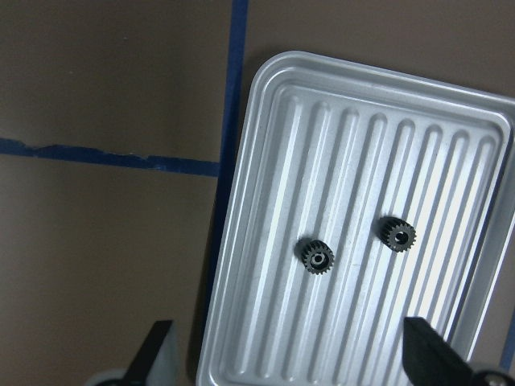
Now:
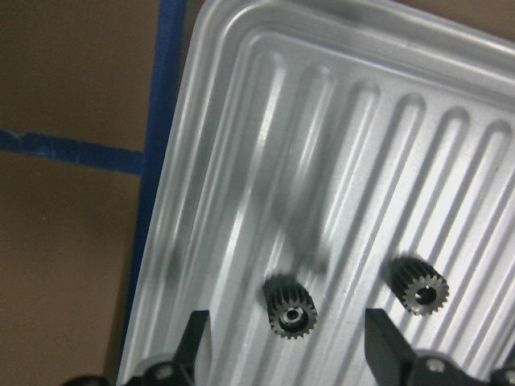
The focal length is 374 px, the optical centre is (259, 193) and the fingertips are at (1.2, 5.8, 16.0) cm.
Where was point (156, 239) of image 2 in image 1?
[231, 217]
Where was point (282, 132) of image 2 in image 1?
[303, 142]
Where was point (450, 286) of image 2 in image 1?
[418, 233]
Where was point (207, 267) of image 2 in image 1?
[261, 232]
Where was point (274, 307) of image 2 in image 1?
[306, 253]
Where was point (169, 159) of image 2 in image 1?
[237, 165]
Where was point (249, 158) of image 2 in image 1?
[283, 160]
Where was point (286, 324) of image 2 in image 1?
[314, 265]
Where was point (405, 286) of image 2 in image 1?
[388, 233]
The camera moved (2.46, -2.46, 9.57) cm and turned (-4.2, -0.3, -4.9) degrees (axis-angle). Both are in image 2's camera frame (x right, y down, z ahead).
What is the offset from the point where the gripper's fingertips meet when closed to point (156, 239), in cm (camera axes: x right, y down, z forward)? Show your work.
In image 1: (231, 217)
Lens distortion: small
With the camera's turn undone = (231, 217) rotated by (4.2, 0.3, 4.9) degrees = (232, 187)
Parallax in x = 232 - 156 = 76 px
Pixels from centre = 232 - 259 = -27 px
Depth = (focal length × move right - pixels from centre × move ahead) / parallax = (374 × 2.46 - (-27) × 9.57) / 76 = (920.04 - (-258.39)) / 76 = 1178.43 / 76 = 15.5 cm
Right of the camera = (x - centre x) × depth / focal length = (156 - 259) × 15.5 / 374 = -4.3 cm
Down from the camera = (y - centre y) × depth / focal length = (239 - 193) × 15.5 / 374 = 1.9 cm
Offset = (right, down, depth) - fingertips = (-4.3, 1.9, 15.5) - (1.2, 5.8, 16.0) = (-5.5, -3.9, -0.5) cm
Would closing now pinch that exact spot? no
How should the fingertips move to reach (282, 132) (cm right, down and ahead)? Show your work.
In image 1: (303, 142)
Lens distortion: small
With the camera's turn undone = (303, 142) rotated by (4.2, 0.3, 4.9) degrees = (311, 118)
Parallax in x = 311 - 282 = 29 px
Pixels from centre = 311 - 259 = 52 px
Depth = (focal length × move right - pixels from centre × move ahead) / parallax = (374 × 2.46 - 52 × 9.57) / 29 = (920.04 - 497.64) / 29 = 422.4 / 29 = 14.6 cm
Right of the camera = (x - centre x) × depth / focal length = (282 - 259) × 14.6 / 374 = 0.9 cm
Down from the camera = (y - centre y) × depth / focal length = (132 - 193) × 14.6 / 374 = -2.4 cm
Offset = (right, down, depth) - fingertips = (0.9, -2.4, 14.6) - (1.2, 5.8, 16.0) = (-0.3, -8.2, -1.4) cm
Would closing now pinch that exact spot? no
